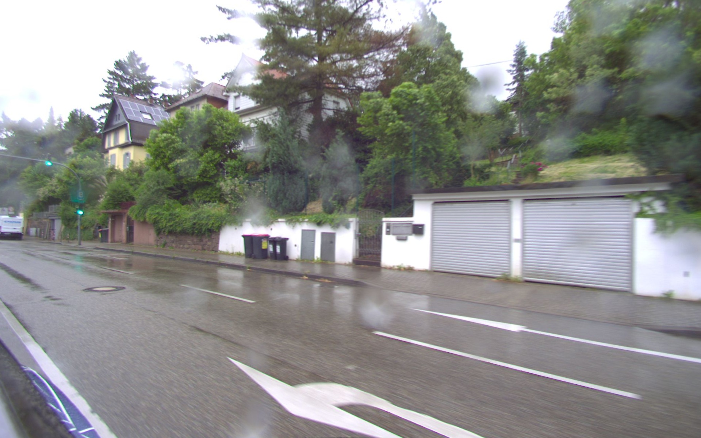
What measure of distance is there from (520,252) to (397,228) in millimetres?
3894

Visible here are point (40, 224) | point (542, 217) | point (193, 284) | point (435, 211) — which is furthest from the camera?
point (40, 224)

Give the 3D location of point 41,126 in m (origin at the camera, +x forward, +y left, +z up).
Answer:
(62.04, 51.64, 15.17)

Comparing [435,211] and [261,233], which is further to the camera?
[261,233]

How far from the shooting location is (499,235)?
1014 centimetres

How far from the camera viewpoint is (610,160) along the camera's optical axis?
1657 centimetres

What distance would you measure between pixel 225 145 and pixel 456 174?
1730cm

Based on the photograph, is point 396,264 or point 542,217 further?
point 396,264

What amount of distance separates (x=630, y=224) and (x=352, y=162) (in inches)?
355

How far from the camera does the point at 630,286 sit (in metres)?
8.20

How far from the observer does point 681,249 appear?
7531 millimetres

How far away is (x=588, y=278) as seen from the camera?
28.7ft

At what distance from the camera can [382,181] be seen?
1627cm

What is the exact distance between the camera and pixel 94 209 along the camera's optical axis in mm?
34933

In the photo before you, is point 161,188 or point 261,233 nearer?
point 261,233

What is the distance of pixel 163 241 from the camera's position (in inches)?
890

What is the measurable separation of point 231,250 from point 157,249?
7602 mm

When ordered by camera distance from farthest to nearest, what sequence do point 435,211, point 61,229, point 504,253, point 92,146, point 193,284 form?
point 92,146 → point 61,229 → point 193,284 → point 435,211 → point 504,253

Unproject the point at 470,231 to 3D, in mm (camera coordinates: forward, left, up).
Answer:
(10678, -3663, -405)

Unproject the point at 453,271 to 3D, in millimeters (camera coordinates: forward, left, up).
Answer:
(10978, -3266, -1563)

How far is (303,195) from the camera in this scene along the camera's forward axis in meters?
15.6

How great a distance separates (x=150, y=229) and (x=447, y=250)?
66.9 ft

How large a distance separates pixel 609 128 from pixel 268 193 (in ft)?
67.4
